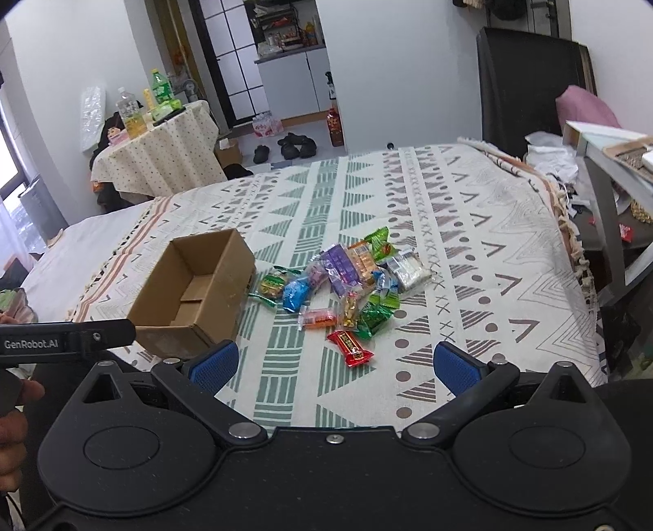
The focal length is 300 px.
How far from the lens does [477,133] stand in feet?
5.09

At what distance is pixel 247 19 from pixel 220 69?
0.66 meters

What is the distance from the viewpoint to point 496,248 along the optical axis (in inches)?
17.55

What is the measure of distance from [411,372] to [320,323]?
13.8 cm

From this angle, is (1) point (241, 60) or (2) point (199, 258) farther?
(1) point (241, 60)

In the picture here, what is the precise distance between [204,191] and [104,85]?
1.51 meters

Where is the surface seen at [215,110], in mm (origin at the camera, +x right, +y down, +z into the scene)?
(-1400, -1862, 3044)

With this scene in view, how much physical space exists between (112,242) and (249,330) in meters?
0.74

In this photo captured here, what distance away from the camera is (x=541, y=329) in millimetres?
319

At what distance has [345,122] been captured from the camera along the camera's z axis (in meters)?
1.65

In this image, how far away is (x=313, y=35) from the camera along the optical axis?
2394 mm

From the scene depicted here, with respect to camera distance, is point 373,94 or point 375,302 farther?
point 373,94

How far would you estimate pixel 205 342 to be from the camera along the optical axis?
357 mm

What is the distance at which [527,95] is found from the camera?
0.60 m

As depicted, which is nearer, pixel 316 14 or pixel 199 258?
pixel 199 258

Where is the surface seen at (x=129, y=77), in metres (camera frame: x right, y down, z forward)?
(-1.300, -1.207, 1.312)

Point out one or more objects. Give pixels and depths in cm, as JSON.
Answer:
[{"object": "red snack packet", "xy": [351, 348], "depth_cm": 36.7}, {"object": "purple pack", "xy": [340, 264], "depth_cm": 45.7}, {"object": "blue packet", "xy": [295, 293], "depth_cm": 43.8}, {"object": "silver pack", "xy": [408, 270], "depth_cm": 42.8}, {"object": "small pink packet", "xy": [318, 317], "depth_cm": 40.7}]

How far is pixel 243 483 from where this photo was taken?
0.137ft
